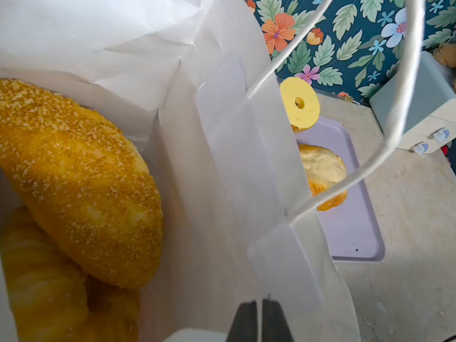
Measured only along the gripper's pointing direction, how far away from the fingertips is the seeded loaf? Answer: 9.1cm in the pointing direction.
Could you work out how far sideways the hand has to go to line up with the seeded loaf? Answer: Best guess: 12.0cm to the left.
